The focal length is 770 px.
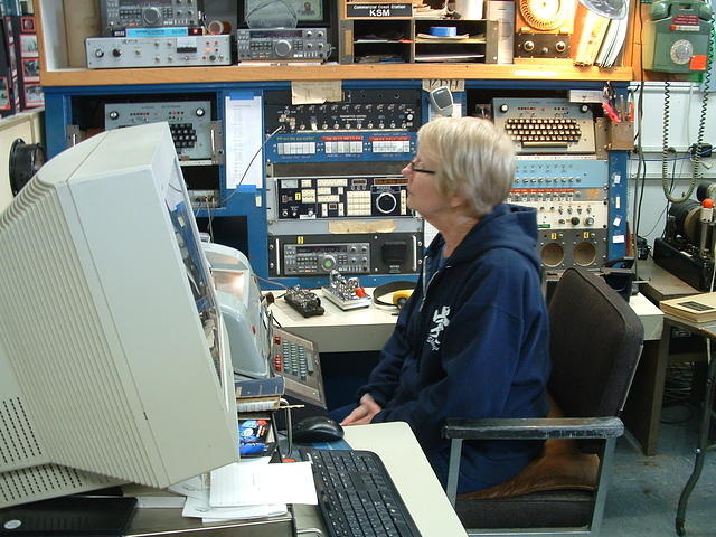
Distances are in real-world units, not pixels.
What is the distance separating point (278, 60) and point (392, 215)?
72 cm

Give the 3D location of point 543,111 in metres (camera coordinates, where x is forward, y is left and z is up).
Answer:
(3.05, -0.74, 0.63)

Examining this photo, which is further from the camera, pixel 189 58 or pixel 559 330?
pixel 189 58

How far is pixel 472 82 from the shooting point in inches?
114

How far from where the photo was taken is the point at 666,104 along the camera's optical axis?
352cm

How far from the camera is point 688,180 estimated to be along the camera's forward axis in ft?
13.8

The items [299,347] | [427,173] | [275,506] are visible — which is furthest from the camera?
[299,347]

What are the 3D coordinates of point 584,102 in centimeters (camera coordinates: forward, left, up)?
(302, -90, 66)

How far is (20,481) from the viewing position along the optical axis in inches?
40.9

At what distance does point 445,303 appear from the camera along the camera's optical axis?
5.91 ft

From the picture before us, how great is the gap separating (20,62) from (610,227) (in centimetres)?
235

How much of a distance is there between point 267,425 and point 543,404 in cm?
75

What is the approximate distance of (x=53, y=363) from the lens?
929mm

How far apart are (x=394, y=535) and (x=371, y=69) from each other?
79.0 inches

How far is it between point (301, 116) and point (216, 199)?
45cm

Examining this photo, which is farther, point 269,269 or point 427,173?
point 269,269

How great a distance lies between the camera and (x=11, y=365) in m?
0.97

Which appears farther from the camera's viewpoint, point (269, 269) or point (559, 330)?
point (269, 269)

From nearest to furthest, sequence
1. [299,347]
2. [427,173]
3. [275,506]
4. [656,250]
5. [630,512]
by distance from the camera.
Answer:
1. [275,506]
2. [427,173]
3. [299,347]
4. [630,512]
5. [656,250]

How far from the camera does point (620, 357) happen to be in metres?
1.69

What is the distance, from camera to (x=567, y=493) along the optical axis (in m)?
1.78

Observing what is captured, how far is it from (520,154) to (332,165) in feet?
2.48

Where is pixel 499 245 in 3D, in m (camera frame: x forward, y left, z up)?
(1.73, -0.32, 0.05)
